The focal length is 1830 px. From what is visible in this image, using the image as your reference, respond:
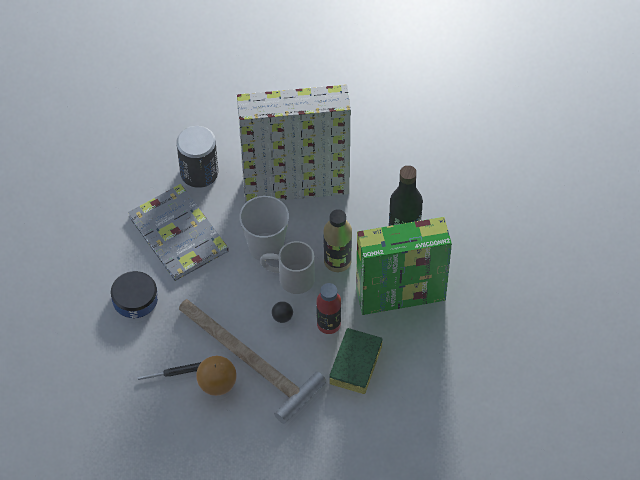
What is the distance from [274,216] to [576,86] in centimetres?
68.8

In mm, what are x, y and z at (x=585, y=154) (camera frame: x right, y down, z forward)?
(516, -166, 3549)

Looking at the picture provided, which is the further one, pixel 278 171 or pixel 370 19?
pixel 370 19

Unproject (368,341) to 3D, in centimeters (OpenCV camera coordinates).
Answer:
(8.8, 18.3, 329.8)

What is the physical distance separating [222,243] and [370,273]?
336mm

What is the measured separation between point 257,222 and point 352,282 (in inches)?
8.31

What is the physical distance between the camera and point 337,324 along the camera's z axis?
3.32m

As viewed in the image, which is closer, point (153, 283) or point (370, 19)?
point (153, 283)

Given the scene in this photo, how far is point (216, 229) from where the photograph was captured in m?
3.46

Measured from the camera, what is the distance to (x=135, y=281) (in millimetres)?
3362

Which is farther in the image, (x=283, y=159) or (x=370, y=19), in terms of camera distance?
(x=370, y=19)

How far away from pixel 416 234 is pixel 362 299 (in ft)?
0.59

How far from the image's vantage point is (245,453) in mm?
3217

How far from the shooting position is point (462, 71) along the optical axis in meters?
3.66

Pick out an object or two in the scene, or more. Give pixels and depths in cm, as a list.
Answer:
- can (134,294): 334.8 cm
- bottle (337,242): 332.1 cm

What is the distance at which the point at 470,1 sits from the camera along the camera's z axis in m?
3.75

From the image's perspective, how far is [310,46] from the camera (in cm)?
369.1

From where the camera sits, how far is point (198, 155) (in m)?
3.42
